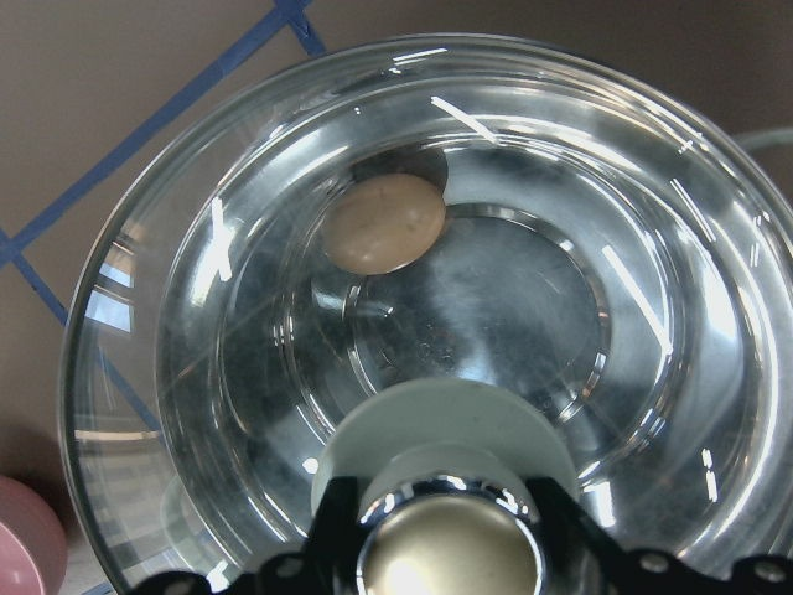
If I tell a helper to swap the egg at (387, 220) with the lid, in which direction would they carry the egg at (387, 220) across the image, left or right?
Answer: right
If objects are stored in an array ordered by image column, with index 0 at the left, which gets index 0: the egg at (387, 220) or the lid?
Answer: the egg
